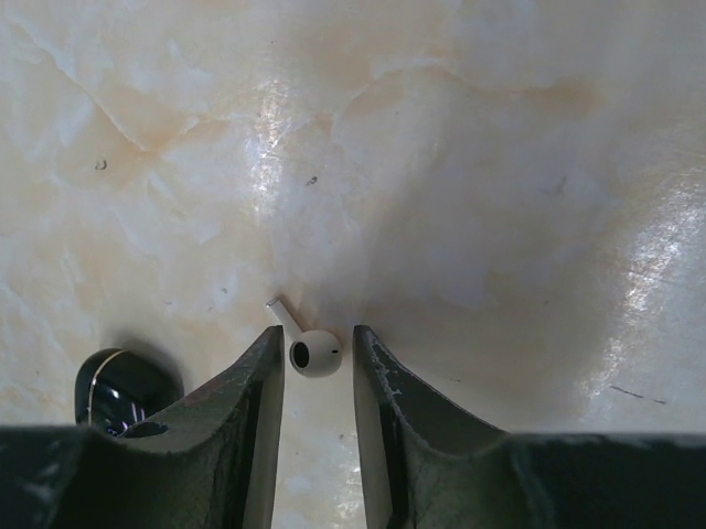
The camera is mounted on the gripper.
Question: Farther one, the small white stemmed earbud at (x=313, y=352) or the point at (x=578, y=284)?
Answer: the small white stemmed earbud at (x=313, y=352)

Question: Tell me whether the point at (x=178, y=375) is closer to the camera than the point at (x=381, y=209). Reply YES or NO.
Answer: NO

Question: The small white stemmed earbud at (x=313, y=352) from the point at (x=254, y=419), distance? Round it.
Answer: around 7cm

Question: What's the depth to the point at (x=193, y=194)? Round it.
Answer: around 16cm

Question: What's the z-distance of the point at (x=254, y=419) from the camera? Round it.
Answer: around 8cm

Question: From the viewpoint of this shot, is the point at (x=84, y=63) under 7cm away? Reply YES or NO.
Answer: NO

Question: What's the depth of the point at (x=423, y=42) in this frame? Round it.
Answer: around 12cm

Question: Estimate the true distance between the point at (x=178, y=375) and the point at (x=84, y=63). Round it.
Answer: around 12cm

